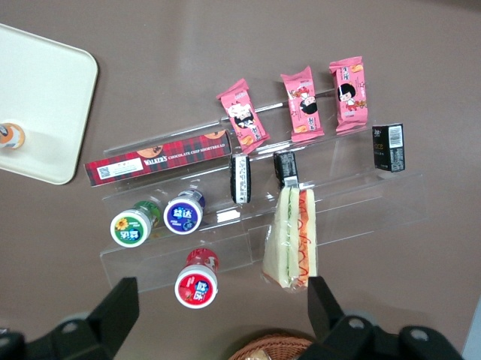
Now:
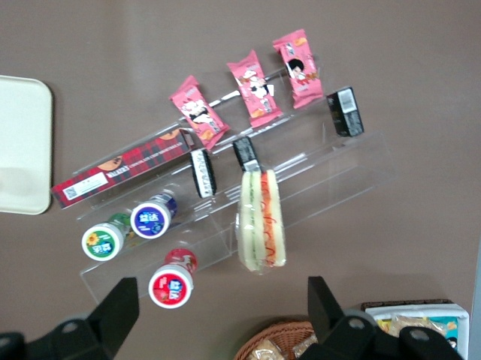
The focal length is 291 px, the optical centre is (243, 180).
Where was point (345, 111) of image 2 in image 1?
[391, 146]
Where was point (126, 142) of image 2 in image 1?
[162, 131]
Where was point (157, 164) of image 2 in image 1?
[196, 161]
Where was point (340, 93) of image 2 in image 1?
[390, 128]
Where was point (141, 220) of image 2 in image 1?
[175, 214]
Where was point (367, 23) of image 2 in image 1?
[420, 62]
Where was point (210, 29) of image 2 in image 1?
[267, 36]
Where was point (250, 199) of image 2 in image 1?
[288, 215]
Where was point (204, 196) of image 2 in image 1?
[238, 201]
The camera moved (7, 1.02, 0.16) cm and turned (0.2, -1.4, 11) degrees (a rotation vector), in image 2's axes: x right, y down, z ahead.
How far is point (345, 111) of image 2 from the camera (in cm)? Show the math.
In image 1: (391, 146)
Lens distortion: small
With the camera's turn undone = (391, 146) rotated by (-0.2, 1.4, -11) degrees = (391, 118)
Shift in x = 391 − 345 = 46 px
Pixels from centre = 391 − 243 = 148 px
Depth = (focal length × move right − pixels from centre × move ahead) / shift = (291 × 7 − 148 × 0.16) / 46 = (2037 − 23.68) / 46 = 2013.32 / 46 = 43.8 cm
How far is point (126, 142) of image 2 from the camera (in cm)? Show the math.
In image 1: (162, 131)
Lens distortion: small
With the camera's turn undone = (162, 131) rotated by (-0.2, 1.4, -11) degrees = (162, 148)
Shift in x = 162 − 126 = 36 px
Pixels from centre = 162 − 243 = -81 px
Depth = (focal length × move right − pixels from centre × move ahead) / shift = (291 × 7 − (-81) × 0.16) / 36 = (2037 − (-12.96)) / 36 = 2049.96 / 36 = 56.9 cm
